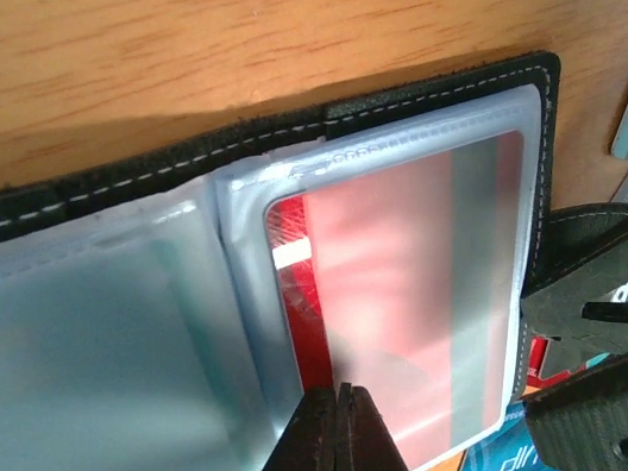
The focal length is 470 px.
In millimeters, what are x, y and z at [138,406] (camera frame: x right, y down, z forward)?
(-29, 29, 78)

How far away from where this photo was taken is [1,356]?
66mm

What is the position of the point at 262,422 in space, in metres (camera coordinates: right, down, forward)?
(-0.010, 0.037, 0.090)

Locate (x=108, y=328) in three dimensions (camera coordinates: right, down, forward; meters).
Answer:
(-0.031, 0.014, 0.071)

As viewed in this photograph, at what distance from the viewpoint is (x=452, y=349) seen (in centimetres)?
10.8

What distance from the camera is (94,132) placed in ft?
0.22

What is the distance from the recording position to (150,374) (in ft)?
0.25

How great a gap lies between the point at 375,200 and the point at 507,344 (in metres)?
0.07

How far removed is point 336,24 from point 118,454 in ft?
0.27

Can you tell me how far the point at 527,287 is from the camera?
11.9 cm

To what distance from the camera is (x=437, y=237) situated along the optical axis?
0.09 metres

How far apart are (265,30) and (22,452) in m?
0.07

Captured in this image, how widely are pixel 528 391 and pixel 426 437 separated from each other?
0.183 ft

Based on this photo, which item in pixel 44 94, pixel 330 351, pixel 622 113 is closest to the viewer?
pixel 44 94

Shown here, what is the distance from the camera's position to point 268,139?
0.248 ft

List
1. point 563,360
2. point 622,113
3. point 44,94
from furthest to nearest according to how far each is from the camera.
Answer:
point 563,360
point 622,113
point 44,94

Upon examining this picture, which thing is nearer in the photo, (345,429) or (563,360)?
(345,429)

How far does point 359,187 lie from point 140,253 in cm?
3.6

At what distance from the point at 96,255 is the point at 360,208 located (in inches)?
1.66

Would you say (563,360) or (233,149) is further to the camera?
(563,360)

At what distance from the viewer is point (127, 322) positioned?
0.07 metres

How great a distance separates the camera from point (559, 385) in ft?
0.28
